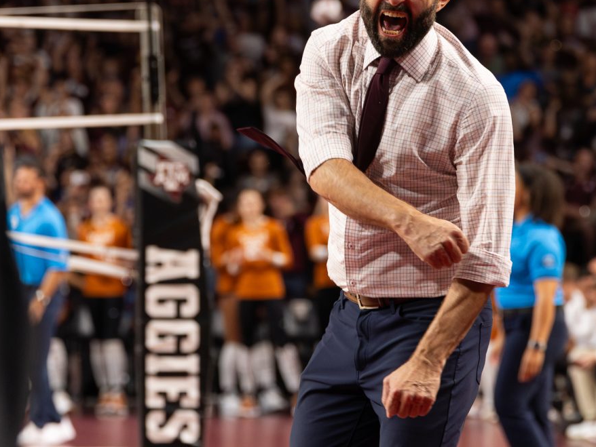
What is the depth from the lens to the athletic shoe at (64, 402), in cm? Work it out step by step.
Edges: (54, 390), (66, 414)
Physical size across the line of sight ≈ 22.0 cm
Apparent size = √((66 - 54)² + (414 - 390)²) = 27 px
Focal length ≈ 2020 px
Distance from the camera = focal length · physical size / apparent size = 2020 · 22.0 / 27 = 1645.9 cm
